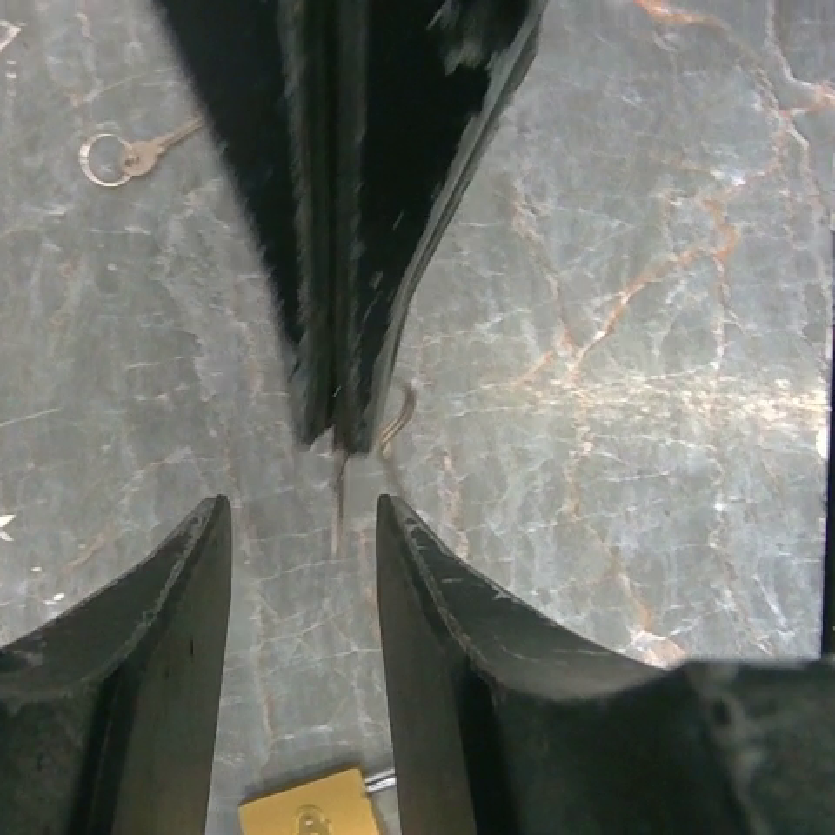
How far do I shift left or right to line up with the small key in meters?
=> left 0.073 metres
